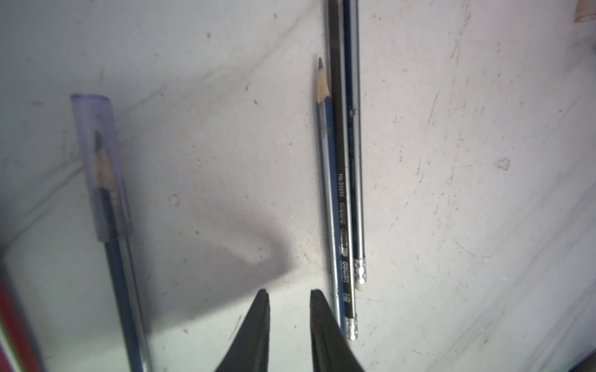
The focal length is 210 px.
Report the horizontal and vertical correction that brings the gripper in line with the pencil at <323, 99>. Give it in mm. Roughly is fine. Just the number. Use signs: + is right and down.
Answer: (14, -77)
how much further forward from fingertips to the pencil at <323, 99>
Give it in mm. Roughly is fine. Just the number.
Answer: 38
